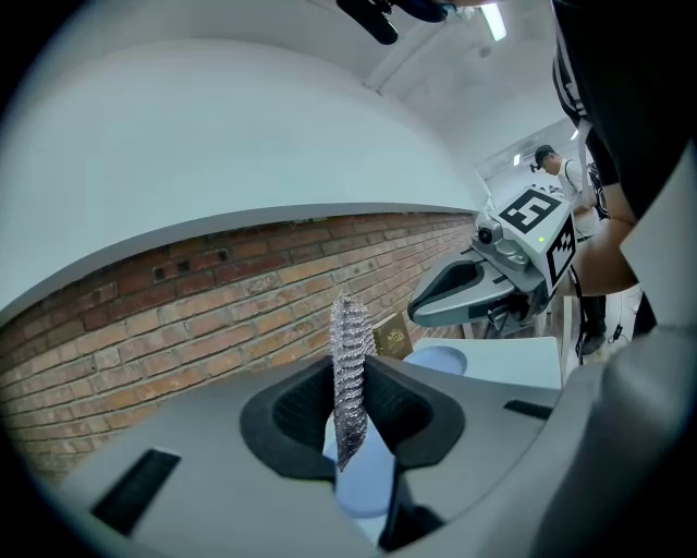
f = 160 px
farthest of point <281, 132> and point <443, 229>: point <443, 229>
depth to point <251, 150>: 35.1cm
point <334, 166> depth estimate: 50.2cm
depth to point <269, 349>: 42.5cm
